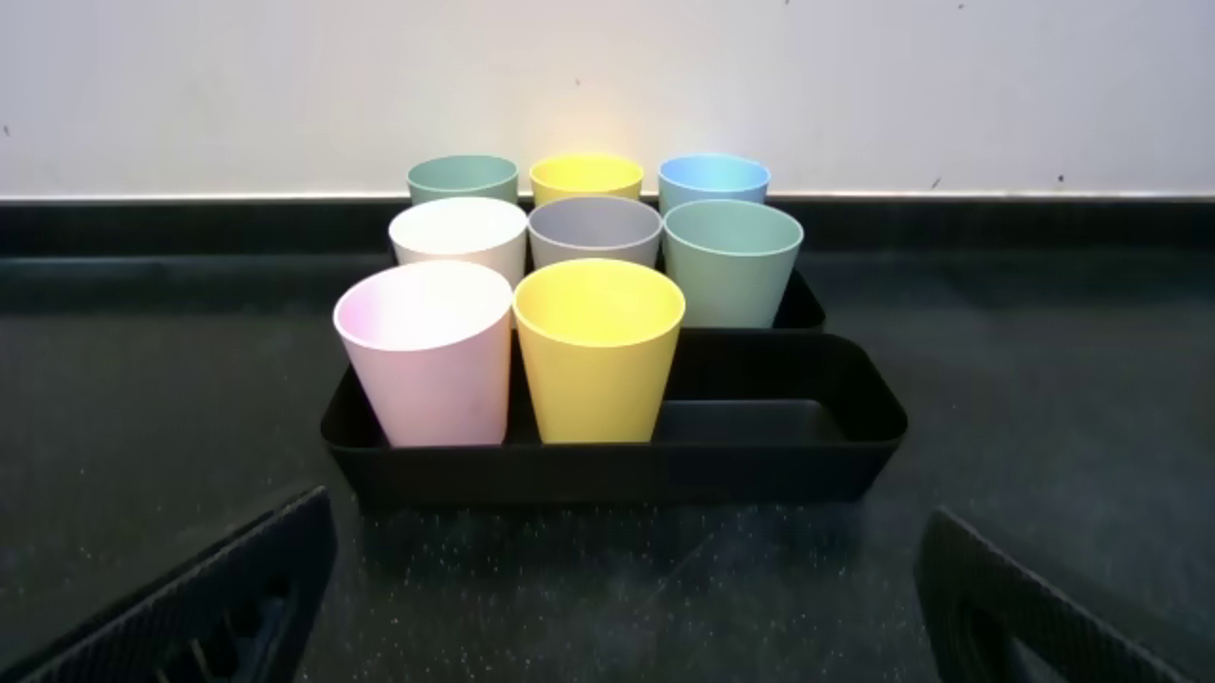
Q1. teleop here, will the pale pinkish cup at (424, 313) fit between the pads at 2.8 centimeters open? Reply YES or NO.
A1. NO.

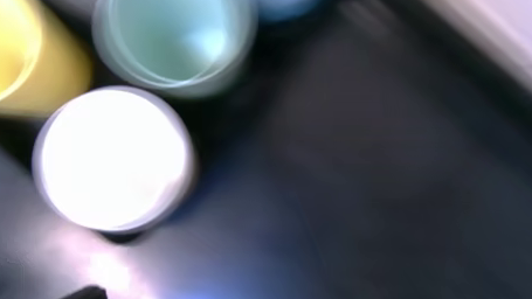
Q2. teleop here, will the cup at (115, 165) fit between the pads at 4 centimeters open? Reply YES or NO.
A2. NO.

